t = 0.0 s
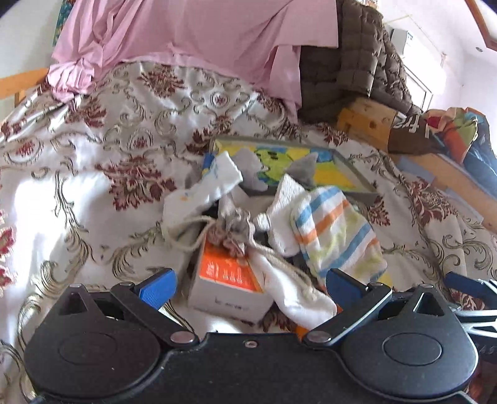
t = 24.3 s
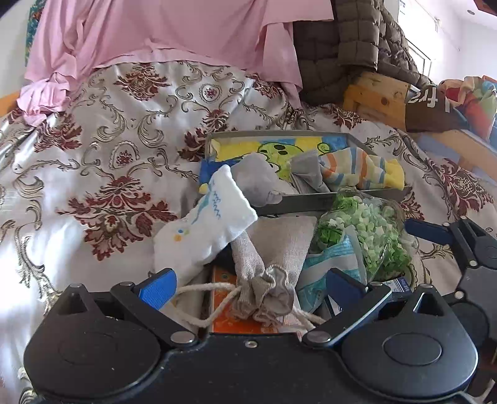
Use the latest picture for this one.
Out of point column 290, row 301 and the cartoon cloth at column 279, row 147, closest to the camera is point column 290, row 301.
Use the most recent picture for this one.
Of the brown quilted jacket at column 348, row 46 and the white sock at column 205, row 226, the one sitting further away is the brown quilted jacket.
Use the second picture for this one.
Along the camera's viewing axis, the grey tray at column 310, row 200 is 328 millimetres out.
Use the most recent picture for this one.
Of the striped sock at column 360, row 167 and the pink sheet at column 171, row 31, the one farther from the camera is the pink sheet.
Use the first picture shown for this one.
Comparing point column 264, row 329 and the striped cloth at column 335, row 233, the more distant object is the striped cloth at column 335, row 233.
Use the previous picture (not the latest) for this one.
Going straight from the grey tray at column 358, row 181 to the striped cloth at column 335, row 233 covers 317 millimetres.
